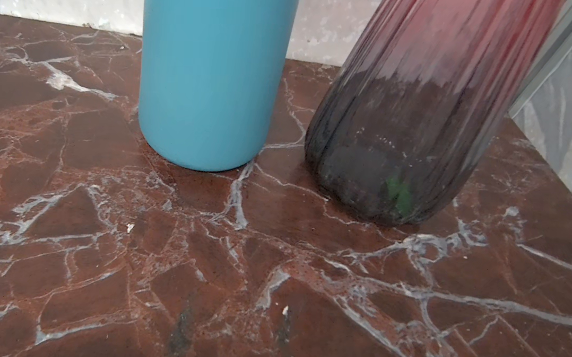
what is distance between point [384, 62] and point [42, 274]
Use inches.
8.8

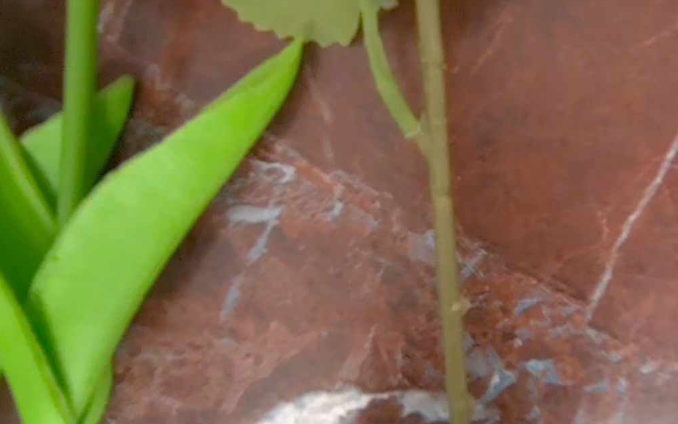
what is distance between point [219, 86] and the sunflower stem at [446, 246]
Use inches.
2.3

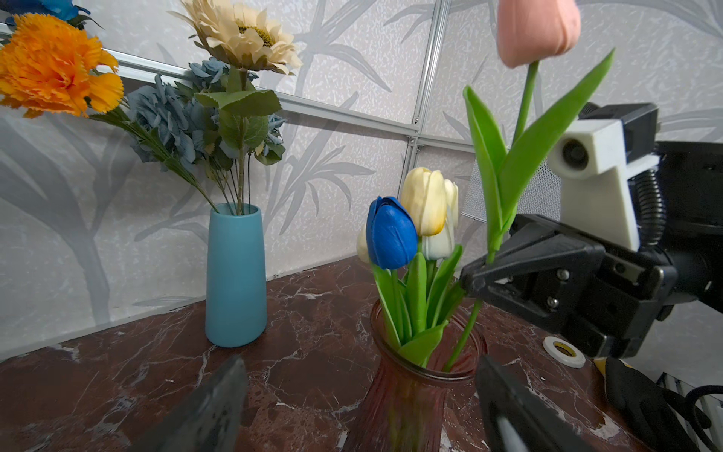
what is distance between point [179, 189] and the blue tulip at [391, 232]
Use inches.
19.2

